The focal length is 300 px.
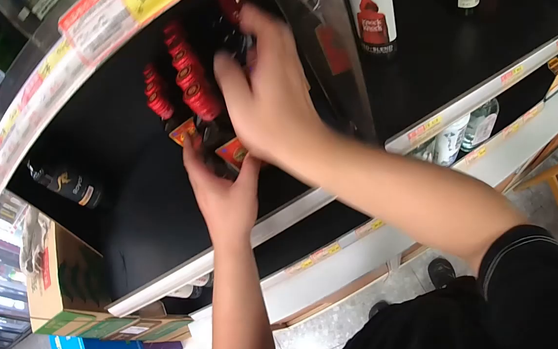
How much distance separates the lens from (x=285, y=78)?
0.243 meters

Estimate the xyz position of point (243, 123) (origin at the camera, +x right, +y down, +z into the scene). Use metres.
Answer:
(-0.030, -0.042, 0.244)

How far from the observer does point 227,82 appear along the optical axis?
0.248 metres

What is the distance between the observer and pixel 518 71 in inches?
14.23

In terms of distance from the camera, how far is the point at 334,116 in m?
0.481

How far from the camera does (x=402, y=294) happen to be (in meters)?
1.294

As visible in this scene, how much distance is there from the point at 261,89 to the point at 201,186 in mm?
175

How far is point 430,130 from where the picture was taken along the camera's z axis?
0.401 meters

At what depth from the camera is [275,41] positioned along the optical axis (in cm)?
24.5

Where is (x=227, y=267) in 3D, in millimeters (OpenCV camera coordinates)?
(-66, 114, 355)

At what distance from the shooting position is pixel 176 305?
0.997 metres

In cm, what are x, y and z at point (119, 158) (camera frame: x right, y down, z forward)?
(-34.4, -3.3, 57.5)

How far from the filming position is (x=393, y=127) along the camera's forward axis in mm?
571
